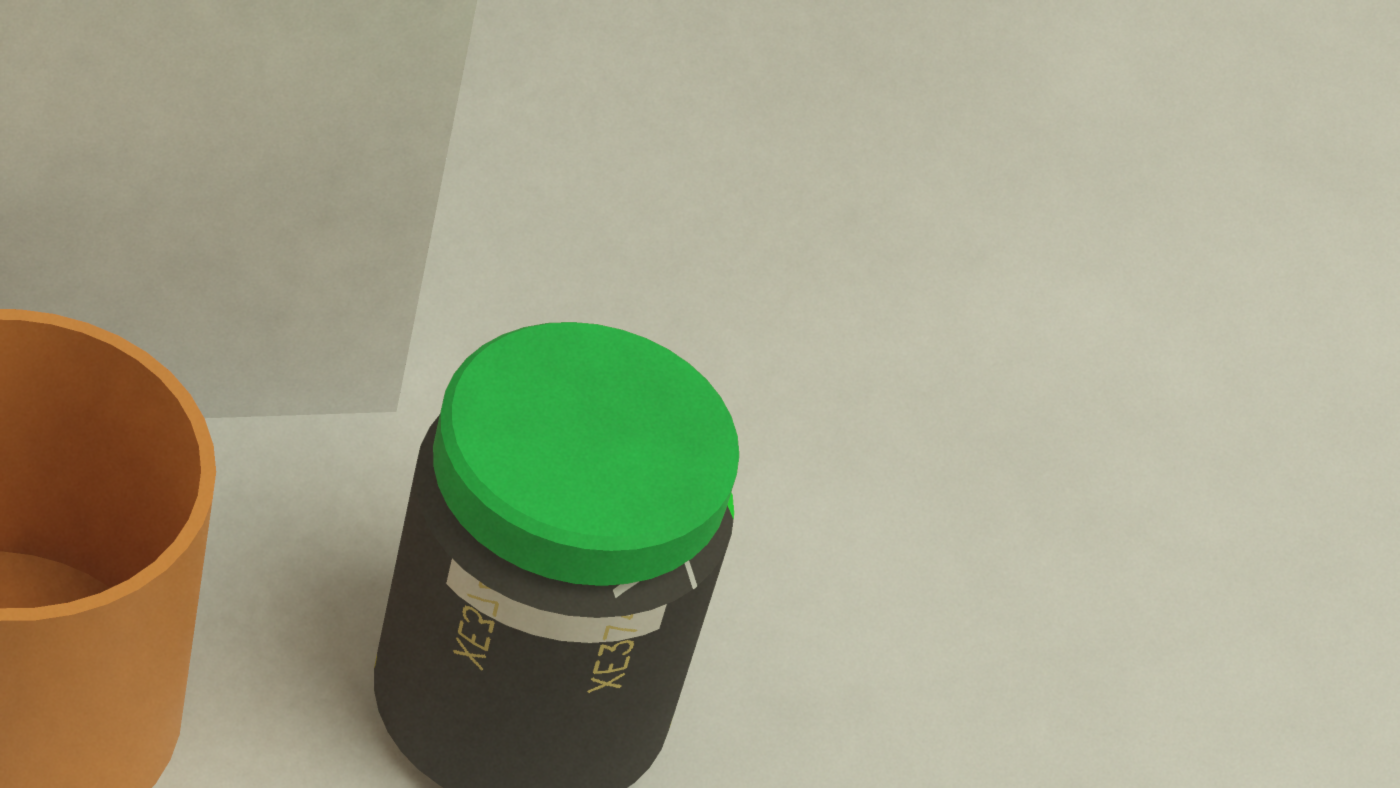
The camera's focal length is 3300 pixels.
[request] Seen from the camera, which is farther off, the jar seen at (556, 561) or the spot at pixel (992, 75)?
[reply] The spot at pixel (992, 75) is farther.
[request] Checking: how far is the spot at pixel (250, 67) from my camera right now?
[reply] About 0.69 metres from the camera.
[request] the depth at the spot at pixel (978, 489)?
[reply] Maybe 0.81 metres.
